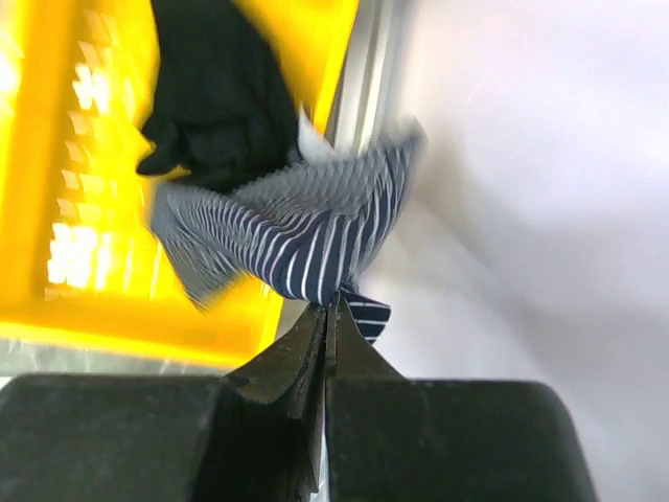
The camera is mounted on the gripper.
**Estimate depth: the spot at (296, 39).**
36.6 cm

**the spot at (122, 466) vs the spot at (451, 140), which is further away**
the spot at (451, 140)

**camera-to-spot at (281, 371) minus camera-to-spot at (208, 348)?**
-29.9 cm

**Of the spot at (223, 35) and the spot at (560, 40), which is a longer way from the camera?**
the spot at (223, 35)

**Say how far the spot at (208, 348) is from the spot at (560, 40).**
35.3 cm

